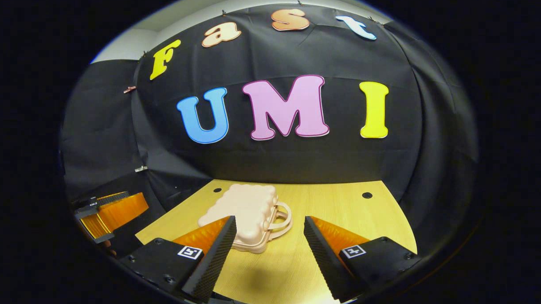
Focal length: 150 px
(1) How far away from the viewer does the spot at (278, 116) sit?
[1] 62.4 cm
[2] 94.4 cm
Solution: [1]
(2) How far away from the viewer does the spot at (254, 96) sit?
[1] 112.9 cm
[2] 60.5 cm
Solution: [2]
(3) How far away from the viewer does the spot at (278, 145) sit?
[1] 106.6 cm
[2] 68.8 cm
[3] 28.6 cm
[4] 44.4 cm
Solution: [2]
(4) How far away from the viewer does the spot at (248, 132) sit?
[1] 48.9 cm
[2] 34.8 cm
[3] 68.7 cm
Solution: [3]
(5) How far away from the viewer does the spot at (180, 78) sit?
[1] 195.1 cm
[2] 59.7 cm
[3] 107.9 cm
[4] 33.0 cm
Solution: [2]
(6) How far away from the viewer does the spot at (327, 140) sit?
[1] 62.8 cm
[2] 44.3 cm
Solution: [1]
(7) From the camera, how far is the spot at (212, 67)?
[1] 85.1 cm
[2] 56.1 cm
[3] 129.1 cm
[4] 195.7 cm
Solution: [2]
(8) Distance, the spot at (278, 116) to the spot at (248, 132)?
[1] 17.3 cm
[2] 34.8 cm
Solution: [1]
